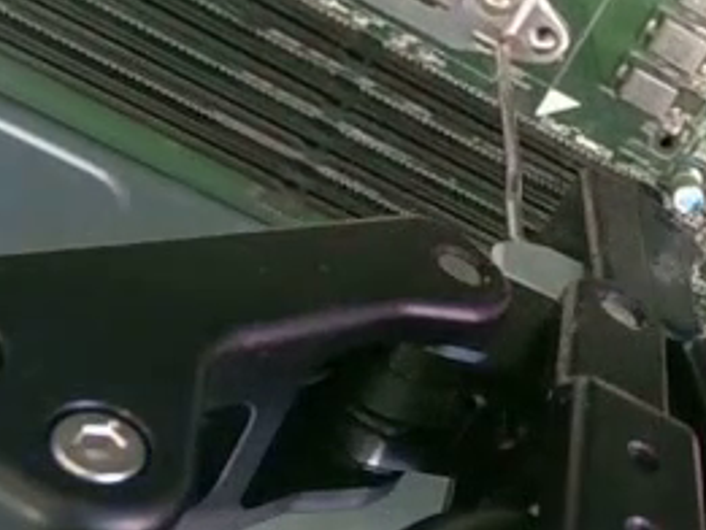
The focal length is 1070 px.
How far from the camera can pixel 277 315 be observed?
93mm

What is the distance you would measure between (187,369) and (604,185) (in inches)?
3.47

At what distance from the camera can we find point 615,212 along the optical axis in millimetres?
147

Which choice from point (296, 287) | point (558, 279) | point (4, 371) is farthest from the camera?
point (558, 279)

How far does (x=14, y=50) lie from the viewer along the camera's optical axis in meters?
0.22

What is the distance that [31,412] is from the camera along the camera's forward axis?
0.242 ft

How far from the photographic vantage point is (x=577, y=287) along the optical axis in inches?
4.72

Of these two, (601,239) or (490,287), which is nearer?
(490,287)

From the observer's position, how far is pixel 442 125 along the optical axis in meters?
0.22

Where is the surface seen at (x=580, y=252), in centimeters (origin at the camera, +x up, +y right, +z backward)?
(0.2, 3.0, -14.1)

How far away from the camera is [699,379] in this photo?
0.12m

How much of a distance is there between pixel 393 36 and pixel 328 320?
0.12 metres

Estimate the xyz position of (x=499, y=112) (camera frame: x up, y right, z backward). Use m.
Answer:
(0.031, 0.029, -0.214)

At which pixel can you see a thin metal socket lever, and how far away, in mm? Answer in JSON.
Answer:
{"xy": [507, 109], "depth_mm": 213}

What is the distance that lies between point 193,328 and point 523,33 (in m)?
0.14

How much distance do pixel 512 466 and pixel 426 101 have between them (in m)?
0.12

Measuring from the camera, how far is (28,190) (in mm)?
226

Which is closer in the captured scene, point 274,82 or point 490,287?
point 490,287
